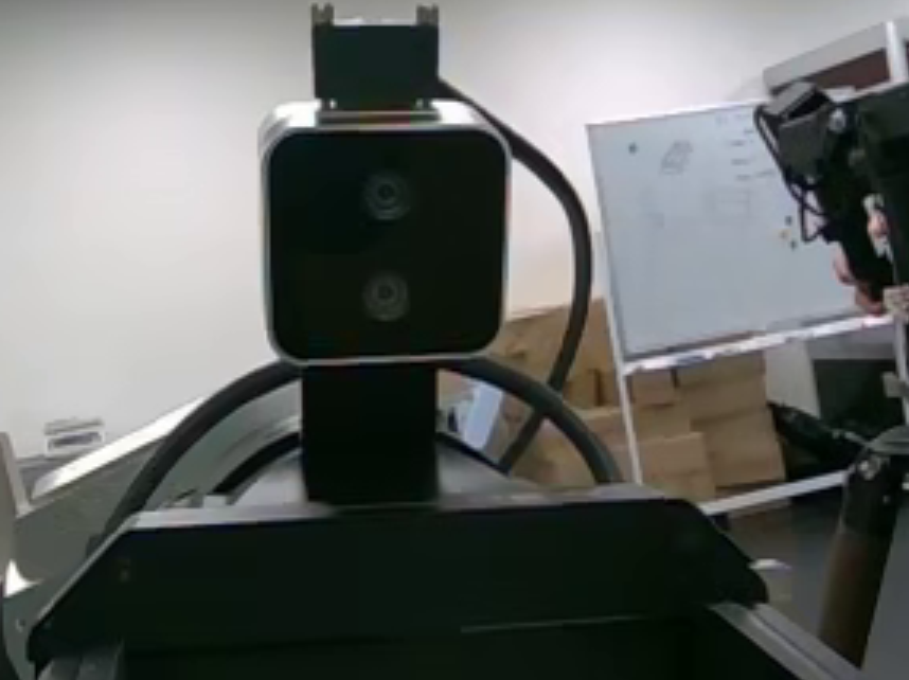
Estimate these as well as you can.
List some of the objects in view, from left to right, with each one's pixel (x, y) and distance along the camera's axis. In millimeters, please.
1. brown cardboard box: [649, 389], 4898 mm
2. brown cardboard box: [649, 421], 4878 mm
3. brown cardboard box: [678, 465], 4865 mm
4. whiteboard: [703, 243], 4820 mm
5. brown cardboard box: [723, 389], 4962 mm
6. brown cardboard box: [745, 449], 4949 mm

